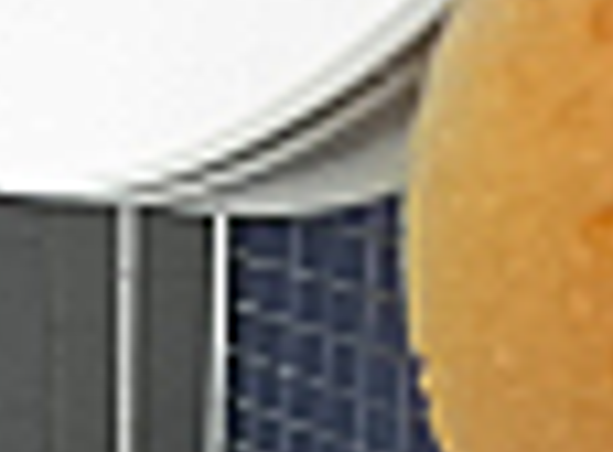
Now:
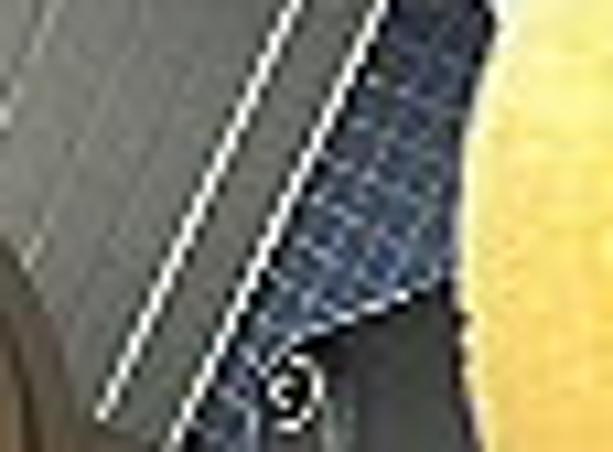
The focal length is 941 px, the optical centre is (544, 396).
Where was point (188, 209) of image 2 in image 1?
[103, 377]
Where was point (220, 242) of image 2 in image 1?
[154, 389]
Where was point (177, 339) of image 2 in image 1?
out of view
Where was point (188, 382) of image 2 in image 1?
out of view
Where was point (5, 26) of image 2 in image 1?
out of view
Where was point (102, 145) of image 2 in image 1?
out of view
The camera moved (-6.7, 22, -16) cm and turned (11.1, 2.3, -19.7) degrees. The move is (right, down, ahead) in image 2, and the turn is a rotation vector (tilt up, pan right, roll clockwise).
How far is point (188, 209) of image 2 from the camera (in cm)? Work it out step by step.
Match in image 1: (103, 377)
Lens distortion: small
Corrected for the turn = (103, 377) rotated by (-11.1, -2.3, 19.7) degrees = (59, 400)
Disparity in y = 400 - 209 = 191 px
Pixels from centre = 400 - 396 = 4 px
Depth = (focal length * move down - pixels from centre * move ahead) / disparity = (941 * 22 - 4 * (-16)) / 191 = (20702 - (-64)) / 191 = 20766 / 191 = 108.7 cm
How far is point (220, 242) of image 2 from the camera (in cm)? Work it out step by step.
Match in image 1: (154, 389)
Lens distortion: small
Corrected for the turn = (154, 389) rotated by (-11.1, -2.3, 19.7) degrees = (103, 429)
Disparity in y = 429 - 242 = 187 px
Pixels from centre = 429 - 396 = 33 px
Depth = (focal length * move down - pixels from centre * move ahead) / disparity = (941 * 22 - 33 * (-16)) / 187 = (20702 - (-528)) / 187 = 21230 / 187 = 113.5 cm
